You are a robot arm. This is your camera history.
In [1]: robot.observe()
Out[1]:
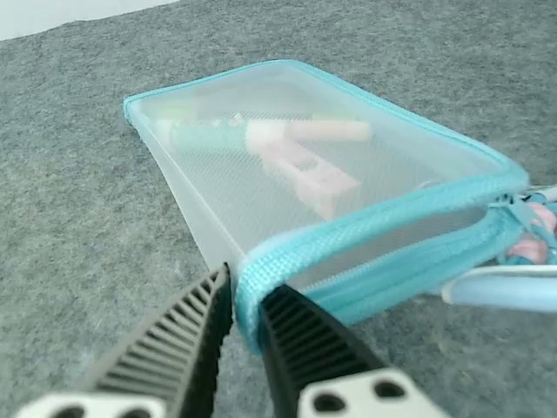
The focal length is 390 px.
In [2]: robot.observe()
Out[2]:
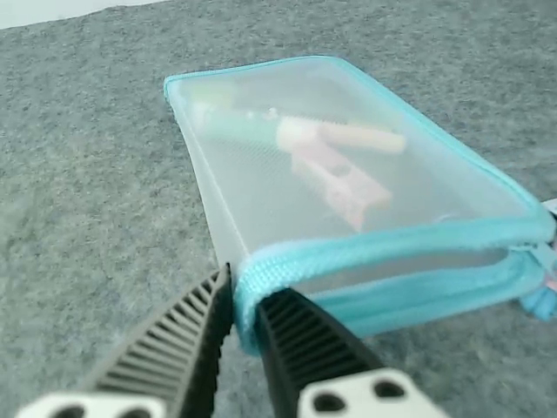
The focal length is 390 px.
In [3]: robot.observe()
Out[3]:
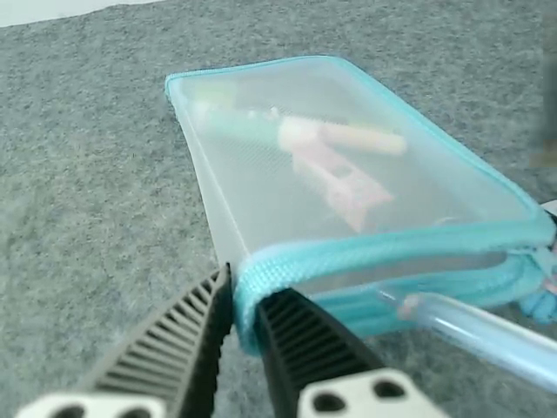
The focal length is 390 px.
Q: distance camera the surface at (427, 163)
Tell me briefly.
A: Looks like 20.4 cm.
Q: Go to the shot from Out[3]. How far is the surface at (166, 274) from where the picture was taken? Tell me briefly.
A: 19.7 cm, roughly.
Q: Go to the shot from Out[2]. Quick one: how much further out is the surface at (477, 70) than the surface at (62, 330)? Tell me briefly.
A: Approximately 6.1 cm.
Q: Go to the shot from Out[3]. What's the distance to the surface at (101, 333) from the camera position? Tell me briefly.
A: About 18.6 cm.
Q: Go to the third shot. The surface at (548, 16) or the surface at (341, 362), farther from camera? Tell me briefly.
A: The surface at (548, 16) is the farther one.
